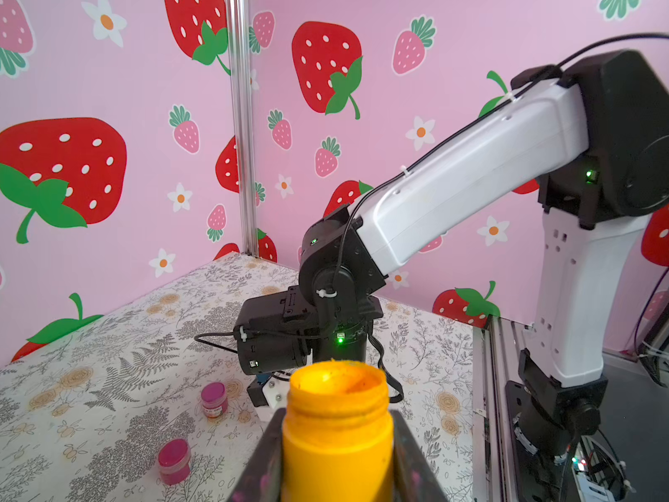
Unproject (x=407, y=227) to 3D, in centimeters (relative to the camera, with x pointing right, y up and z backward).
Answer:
(5.9, 1.7, -22.3)

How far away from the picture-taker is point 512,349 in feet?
1.786

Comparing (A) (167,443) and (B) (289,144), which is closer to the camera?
(A) (167,443)

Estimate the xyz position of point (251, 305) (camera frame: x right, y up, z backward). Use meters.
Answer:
(-0.081, -0.051, -0.280)

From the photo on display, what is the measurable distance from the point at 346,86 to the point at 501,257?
48.4cm

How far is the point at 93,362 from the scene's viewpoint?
48.1cm

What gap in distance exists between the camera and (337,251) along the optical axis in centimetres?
23.0

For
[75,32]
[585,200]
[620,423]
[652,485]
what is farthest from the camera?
[75,32]

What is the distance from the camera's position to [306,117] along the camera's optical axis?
68.6 cm

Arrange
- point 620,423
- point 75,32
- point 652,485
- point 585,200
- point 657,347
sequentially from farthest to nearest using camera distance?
point 657,347 → point 75,32 → point 620,423 → point 652,485 → point 585,200

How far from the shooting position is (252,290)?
0.684 metres

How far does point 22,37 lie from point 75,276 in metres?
0.337

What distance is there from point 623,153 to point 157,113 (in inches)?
28.21

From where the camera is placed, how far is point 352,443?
0.064 meters

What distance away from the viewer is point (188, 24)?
602 mm

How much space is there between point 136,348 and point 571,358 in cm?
65.5

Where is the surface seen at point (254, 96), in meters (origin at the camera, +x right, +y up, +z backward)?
(-0.198, 0.362, -0.732)

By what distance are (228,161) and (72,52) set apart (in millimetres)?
337

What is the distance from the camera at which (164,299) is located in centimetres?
64.0

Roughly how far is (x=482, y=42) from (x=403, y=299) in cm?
52.7

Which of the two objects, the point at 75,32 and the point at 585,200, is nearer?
the point at 585,200

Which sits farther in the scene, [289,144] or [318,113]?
[289,144]

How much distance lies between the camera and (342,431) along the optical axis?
64 millimetres
